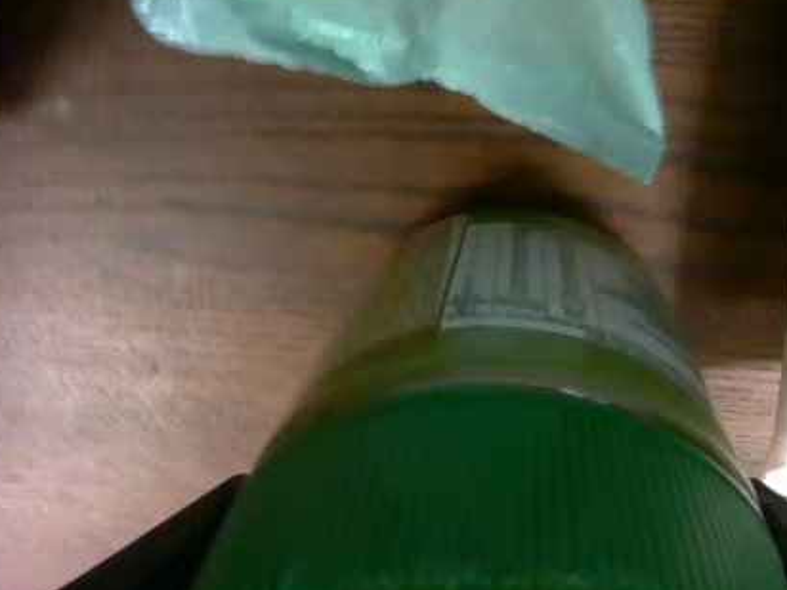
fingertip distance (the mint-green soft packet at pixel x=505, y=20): 0.07m
